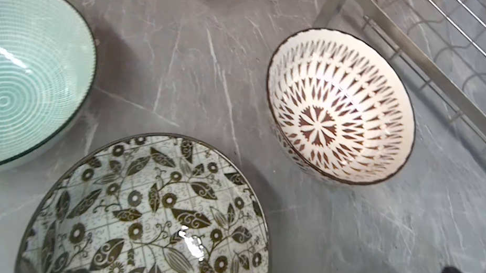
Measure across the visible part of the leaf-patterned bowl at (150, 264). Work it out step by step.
Physical span ≈ 11.7 cm
Edge pixels: (14, 270), (270, 270)
Span in pixels = 270 − 14 = 256 px
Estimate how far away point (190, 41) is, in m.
0.31
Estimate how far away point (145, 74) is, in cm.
27.9
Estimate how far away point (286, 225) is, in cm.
25.8
